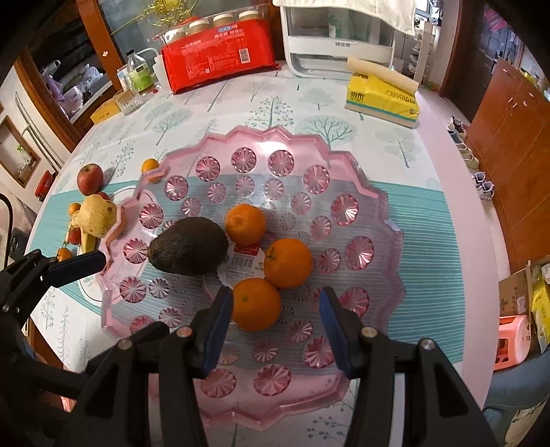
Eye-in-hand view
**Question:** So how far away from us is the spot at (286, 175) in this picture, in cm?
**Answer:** 21.5 centimetres.

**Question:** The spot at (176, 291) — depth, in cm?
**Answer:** 19.3 centimetres or so.

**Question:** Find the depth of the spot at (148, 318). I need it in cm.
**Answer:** It's about 16.1 centimetres away.

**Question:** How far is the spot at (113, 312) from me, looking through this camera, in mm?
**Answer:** Estimated at 139 millimetres.

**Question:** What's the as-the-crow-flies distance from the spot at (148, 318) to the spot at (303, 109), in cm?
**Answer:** They're about 38.5 centimetres apart.

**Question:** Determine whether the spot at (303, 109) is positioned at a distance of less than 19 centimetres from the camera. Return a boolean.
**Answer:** False

